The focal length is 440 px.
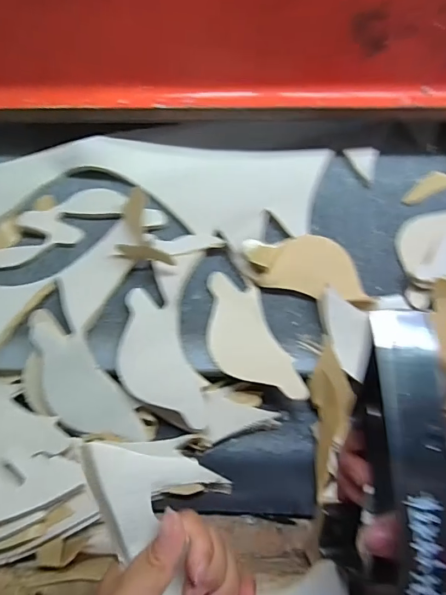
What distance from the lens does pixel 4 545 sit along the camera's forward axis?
1.293 ft

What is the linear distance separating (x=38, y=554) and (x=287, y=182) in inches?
18.55

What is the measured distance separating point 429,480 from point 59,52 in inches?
29.13

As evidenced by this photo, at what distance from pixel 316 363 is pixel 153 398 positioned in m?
0.178

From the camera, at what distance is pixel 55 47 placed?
659 millimetres

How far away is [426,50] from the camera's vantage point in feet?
1.541

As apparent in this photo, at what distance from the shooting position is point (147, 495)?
28.4cm

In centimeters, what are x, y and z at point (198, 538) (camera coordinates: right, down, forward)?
(-1.6, 15.6, 28.3)

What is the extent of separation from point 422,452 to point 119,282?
1.197 feet

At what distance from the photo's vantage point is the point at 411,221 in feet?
1.767

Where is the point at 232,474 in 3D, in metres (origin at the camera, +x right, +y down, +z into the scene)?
(0.009, 0.184, 0.455)

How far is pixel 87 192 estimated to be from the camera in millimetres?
565

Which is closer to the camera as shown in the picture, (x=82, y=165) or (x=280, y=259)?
(x=280, y=259)

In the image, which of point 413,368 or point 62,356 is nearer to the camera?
point 413,368

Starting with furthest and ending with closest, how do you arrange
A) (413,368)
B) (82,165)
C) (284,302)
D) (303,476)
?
(82,165) > (284,302) > (303,476) > (413,368)

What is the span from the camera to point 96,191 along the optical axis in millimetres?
566

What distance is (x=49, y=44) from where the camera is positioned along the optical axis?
25.78 inches

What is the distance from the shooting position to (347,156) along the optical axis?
579mm

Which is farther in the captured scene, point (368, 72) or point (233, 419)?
point (368, 72)

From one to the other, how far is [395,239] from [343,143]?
0.481ft

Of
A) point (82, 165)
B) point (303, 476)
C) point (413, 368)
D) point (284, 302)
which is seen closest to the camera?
point (413, 368)

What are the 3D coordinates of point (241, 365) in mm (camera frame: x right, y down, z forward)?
(20, 74, 479)

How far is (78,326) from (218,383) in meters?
0.164
